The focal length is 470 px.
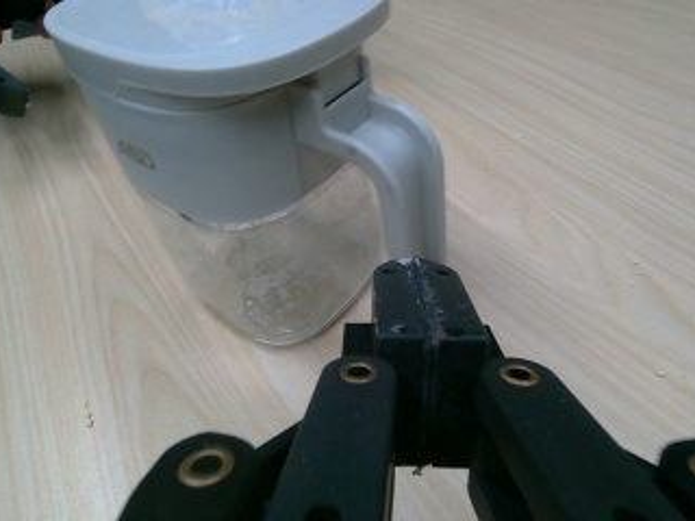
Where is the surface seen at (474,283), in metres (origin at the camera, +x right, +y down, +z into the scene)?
(0.054, 0.010, 0.199)

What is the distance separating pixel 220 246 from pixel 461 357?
94mm

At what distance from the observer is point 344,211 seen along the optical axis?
0.163m

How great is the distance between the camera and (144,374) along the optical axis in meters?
0.183

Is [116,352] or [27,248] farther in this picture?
[27,248]

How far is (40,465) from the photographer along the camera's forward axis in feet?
0.535

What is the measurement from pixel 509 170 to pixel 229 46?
181 millimetres

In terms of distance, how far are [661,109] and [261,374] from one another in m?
0.275

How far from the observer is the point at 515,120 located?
278 mm

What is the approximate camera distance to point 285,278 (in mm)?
159

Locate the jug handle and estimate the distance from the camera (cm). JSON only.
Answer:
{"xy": [405, 163], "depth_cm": 12.6}

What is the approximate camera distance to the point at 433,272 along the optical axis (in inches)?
3.88

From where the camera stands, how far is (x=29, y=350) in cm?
19.6

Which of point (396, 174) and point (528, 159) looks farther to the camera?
point (528, 159)

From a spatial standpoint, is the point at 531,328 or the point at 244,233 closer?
the point at 244,233

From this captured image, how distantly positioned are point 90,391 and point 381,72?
266 mm

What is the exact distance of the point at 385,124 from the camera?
0.127 m

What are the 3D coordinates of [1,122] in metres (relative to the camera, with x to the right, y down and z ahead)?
(-0.238, -0.095, 0.331)
